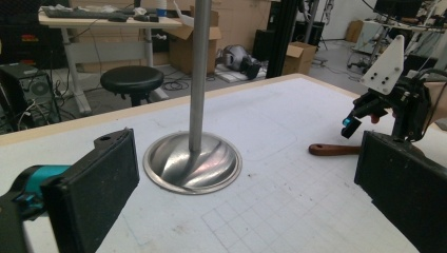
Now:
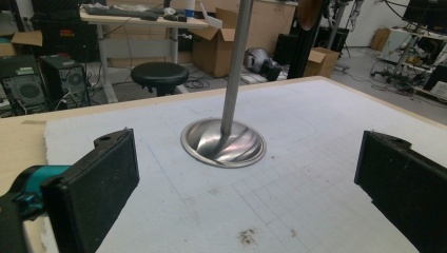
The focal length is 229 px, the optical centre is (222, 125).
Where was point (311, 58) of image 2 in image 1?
[289, 53]
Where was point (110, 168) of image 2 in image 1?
on the gripper
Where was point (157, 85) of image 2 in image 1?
[130, 92]
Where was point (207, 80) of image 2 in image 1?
[186, 81]
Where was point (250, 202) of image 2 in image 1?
[223, 239]
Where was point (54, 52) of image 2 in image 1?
[16, 59]
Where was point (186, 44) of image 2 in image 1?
[161, 45]
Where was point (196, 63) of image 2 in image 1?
[174, 64]
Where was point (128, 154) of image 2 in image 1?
on the gripper
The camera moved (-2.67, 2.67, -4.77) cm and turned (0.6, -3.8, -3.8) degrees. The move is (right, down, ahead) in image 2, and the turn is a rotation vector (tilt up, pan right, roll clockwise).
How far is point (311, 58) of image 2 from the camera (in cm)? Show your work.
In image 1: (289, 53)
Lens distortion: small
With the camera's turn undone = (289, 53) rotated by (-0.6, 3.8, 3.8) degrees = (310, 59)
Shift in x = 310 - 311 = -1 px, too small to triangulate
Depth by eye ≈ 270.9 cm
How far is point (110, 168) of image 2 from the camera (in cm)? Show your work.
In image 1: it moves with the camera, so can't triangulate
Depth by eye ≈ 7.1 cm
